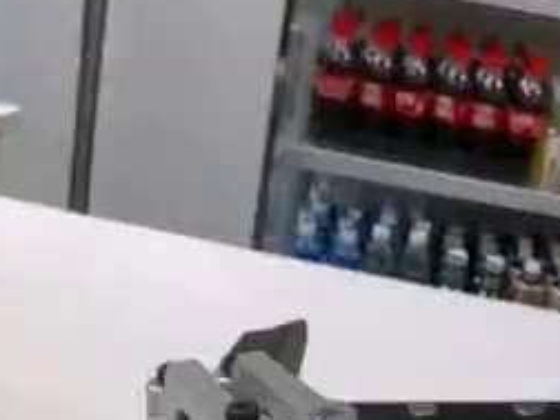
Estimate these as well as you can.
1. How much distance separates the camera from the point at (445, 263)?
~1391 mm
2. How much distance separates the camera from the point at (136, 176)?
~2139 mm
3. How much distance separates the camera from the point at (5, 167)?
~2208 mm
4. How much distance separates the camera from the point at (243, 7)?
~1939 mm
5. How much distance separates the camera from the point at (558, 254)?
~1422 mm
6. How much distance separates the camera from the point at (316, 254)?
~1424 mm
